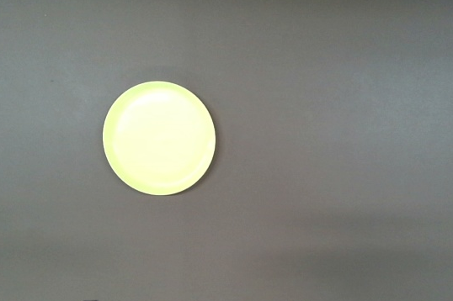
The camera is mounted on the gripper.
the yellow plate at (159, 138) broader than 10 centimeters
Yes
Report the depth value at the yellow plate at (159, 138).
55 centimeters
